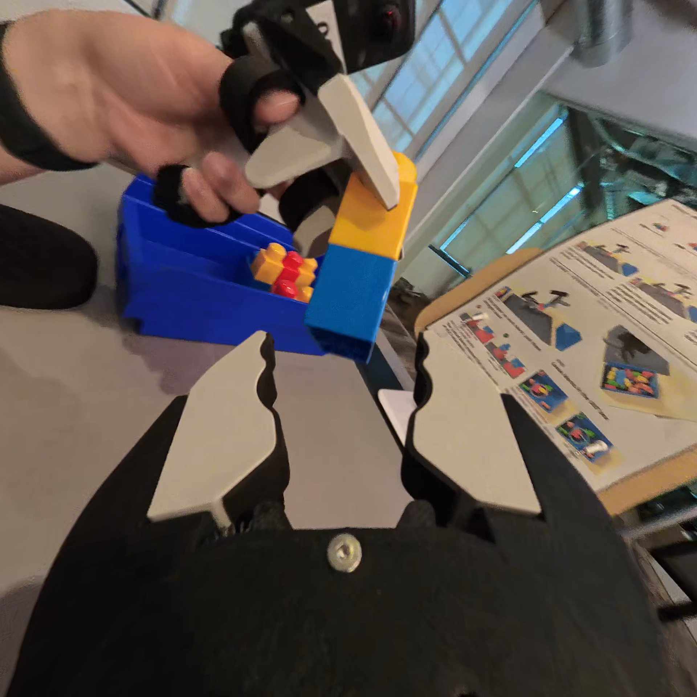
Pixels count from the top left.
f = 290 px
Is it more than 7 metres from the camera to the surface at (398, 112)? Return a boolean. False
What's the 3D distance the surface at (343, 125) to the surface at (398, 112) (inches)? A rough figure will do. 135 inches.
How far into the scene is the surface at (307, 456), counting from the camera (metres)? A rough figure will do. 0.34 metres.
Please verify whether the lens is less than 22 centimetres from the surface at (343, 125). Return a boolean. True
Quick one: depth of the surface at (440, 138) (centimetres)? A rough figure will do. 301 centimetres.
